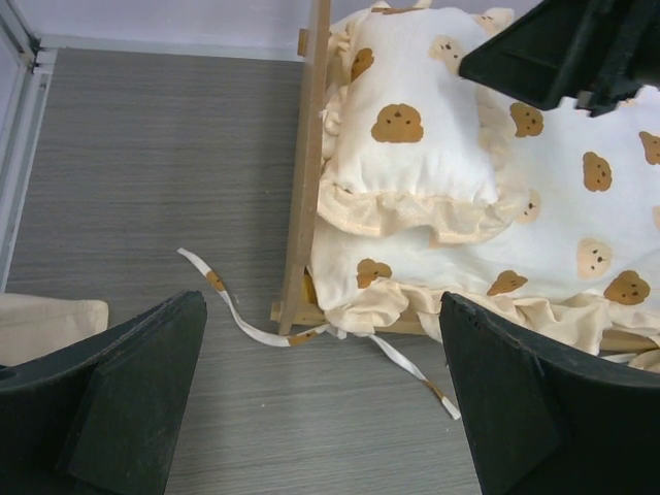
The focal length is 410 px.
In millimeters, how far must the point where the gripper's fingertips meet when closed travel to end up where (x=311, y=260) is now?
220

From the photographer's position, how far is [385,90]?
32.8 centimetres

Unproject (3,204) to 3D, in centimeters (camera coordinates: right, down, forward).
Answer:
(-38.0, -5.2, 46.4)

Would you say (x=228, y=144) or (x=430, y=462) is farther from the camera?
(x=228, y=144)

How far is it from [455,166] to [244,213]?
0.898 ft

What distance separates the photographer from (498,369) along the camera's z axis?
0.325ft

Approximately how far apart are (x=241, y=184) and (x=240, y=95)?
14.5 centimetres

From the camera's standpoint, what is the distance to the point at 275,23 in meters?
0.591

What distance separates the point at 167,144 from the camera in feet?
1.714

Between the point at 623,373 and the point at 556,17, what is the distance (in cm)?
23.9

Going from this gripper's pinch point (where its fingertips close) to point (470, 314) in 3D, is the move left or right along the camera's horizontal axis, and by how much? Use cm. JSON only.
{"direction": "right", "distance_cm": 4.4}

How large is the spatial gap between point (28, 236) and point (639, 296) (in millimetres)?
653

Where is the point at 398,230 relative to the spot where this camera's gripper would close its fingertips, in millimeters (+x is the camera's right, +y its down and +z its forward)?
(59, -34, 185)

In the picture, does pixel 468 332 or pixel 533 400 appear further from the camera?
pixel 468 332

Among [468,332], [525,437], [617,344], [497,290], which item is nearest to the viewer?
[525,437]

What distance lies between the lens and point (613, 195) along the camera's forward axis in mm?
374

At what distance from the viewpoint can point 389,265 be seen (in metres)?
0.353

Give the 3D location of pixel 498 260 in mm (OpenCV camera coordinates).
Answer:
(150, 10, 361)

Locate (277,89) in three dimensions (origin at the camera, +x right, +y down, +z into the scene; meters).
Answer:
(-0.077, -0.232, 0.584)

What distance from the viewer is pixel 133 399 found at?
0.094 metres

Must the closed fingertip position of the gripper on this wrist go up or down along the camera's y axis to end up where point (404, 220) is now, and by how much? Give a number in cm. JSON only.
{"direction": "up", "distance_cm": 4.2}

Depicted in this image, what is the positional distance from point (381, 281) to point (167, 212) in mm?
281

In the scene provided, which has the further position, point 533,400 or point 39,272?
point 39,272

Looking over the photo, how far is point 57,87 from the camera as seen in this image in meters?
0.531

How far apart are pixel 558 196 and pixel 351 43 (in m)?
0.245

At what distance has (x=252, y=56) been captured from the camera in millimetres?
605

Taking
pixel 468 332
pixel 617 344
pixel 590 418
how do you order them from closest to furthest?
pixel 590 418
pixel 468 332
pixel 617 344
